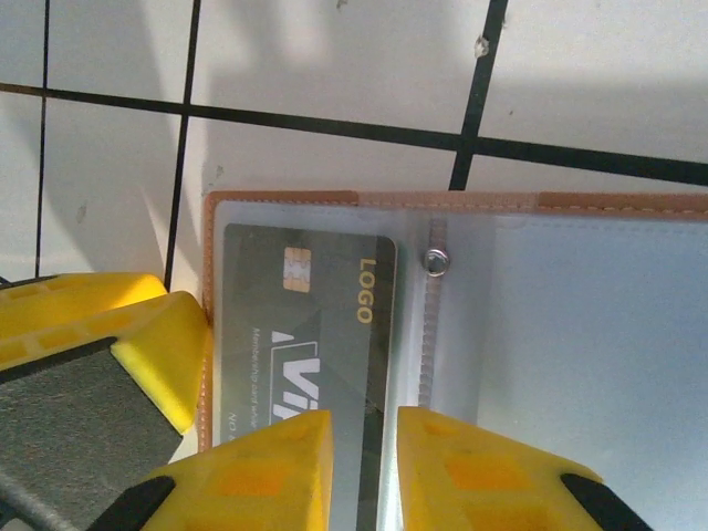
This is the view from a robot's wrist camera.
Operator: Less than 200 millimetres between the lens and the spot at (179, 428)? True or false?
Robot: true
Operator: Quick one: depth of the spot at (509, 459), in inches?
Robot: about 2.7 inches
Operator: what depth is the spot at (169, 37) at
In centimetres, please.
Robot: about 14.9 centimetres
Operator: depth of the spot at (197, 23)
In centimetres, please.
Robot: about 14.2 centimetres
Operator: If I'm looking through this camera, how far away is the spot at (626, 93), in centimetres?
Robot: about 8.2 centimetres
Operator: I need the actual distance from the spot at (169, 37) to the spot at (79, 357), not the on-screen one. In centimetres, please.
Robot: about 11.3 centimetres
